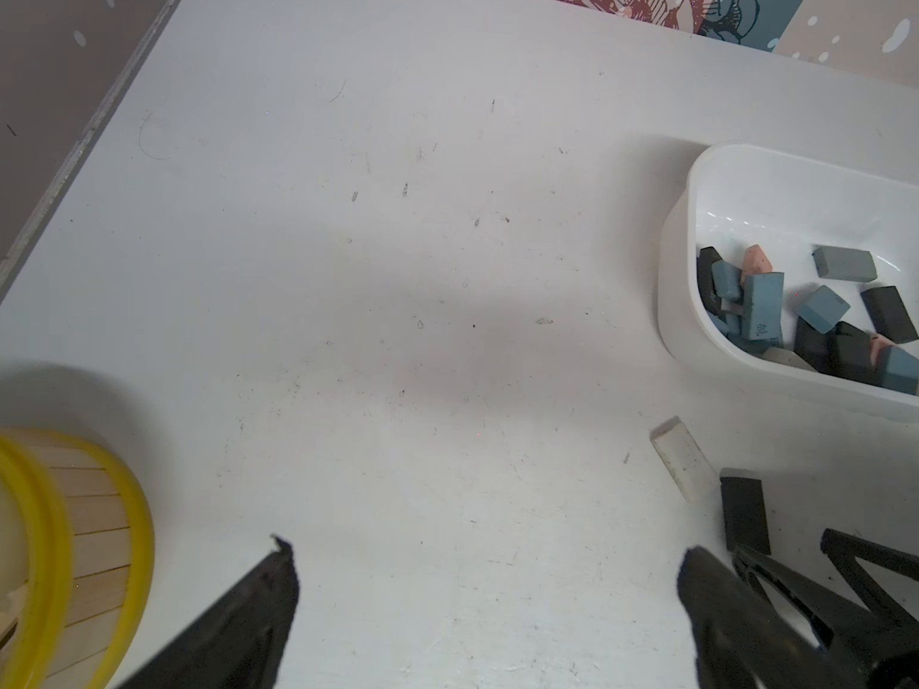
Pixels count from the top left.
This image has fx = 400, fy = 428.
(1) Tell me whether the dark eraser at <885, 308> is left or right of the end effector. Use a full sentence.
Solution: To line up with the dark eraser at <885, 308>, the gripper must shift right.
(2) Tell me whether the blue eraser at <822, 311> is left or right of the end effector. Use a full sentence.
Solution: To line up with the blue eraser at <822, 311>, the gripper must shift right.
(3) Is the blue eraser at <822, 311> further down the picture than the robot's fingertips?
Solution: No.
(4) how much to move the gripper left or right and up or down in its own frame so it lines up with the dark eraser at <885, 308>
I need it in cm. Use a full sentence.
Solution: The in-plane displacement from the gripper axis to the dark eraser at <885, 308> amounts to 33 cm right and 4 cm down.
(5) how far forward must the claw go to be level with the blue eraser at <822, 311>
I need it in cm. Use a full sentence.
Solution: Measured along the approach axis, the fingertips are short of the blue eraser at <822, 311> by 22 cm.
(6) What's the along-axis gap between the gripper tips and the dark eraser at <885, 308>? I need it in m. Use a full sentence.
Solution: In the gripper's forward direction, the gap from the tips to the dark eraser at <885, 308> measures 0.24 m.
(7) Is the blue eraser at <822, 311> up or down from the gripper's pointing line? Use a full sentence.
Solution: In the gripper frame, pointing straight at the blue eraser at <822, 311> requires the gripper to move down.
